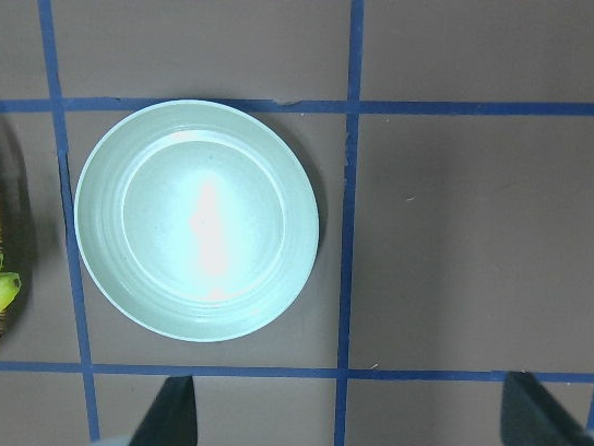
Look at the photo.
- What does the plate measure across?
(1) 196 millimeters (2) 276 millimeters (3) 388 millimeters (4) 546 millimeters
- 1
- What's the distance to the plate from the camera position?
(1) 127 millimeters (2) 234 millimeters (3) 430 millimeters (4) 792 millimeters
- 3
